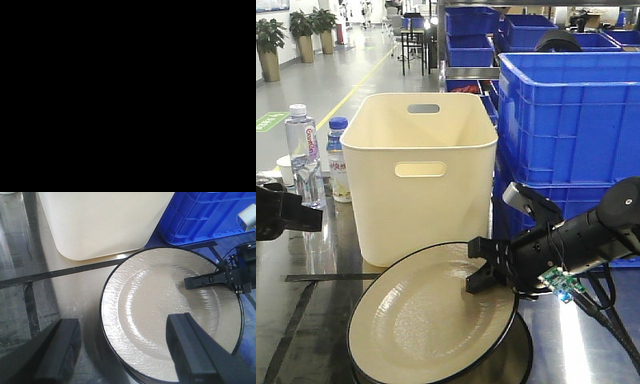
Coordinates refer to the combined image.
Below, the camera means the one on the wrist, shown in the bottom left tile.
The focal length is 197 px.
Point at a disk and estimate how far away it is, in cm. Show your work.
Pixel: (160, 308)
Edge pixels: (109, 342), (216, 285)
Size in the image = √((216 − 109)² + (342 − 285)²) = 121 px
Physical size ≈ 21.1 cm
Distance = focal length × physical size ÷ size in the image = 197 × 21.1 ÷ 121 = 34.4 cm
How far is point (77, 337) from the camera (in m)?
0.11
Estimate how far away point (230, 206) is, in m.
0.47
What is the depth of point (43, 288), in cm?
39.0
